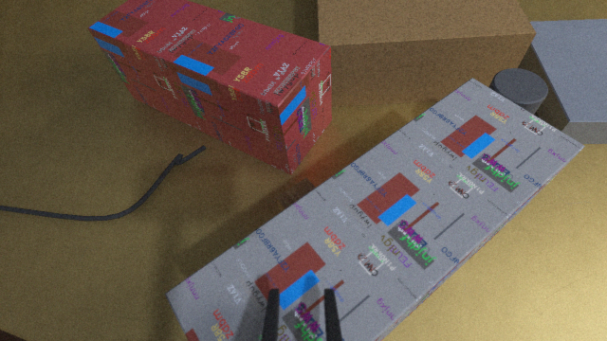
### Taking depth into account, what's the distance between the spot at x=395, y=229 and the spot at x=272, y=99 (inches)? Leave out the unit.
4.1

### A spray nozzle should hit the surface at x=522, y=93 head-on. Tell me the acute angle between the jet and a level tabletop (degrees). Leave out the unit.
90

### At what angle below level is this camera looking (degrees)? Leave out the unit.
56

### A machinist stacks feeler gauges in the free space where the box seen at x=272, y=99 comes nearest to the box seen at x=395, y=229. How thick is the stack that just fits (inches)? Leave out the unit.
2.3

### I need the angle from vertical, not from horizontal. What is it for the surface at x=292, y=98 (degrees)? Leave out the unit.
1

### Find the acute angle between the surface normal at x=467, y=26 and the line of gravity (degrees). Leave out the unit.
0

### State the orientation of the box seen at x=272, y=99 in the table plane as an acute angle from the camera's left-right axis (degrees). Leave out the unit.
32

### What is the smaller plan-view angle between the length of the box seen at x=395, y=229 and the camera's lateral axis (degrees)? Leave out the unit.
37

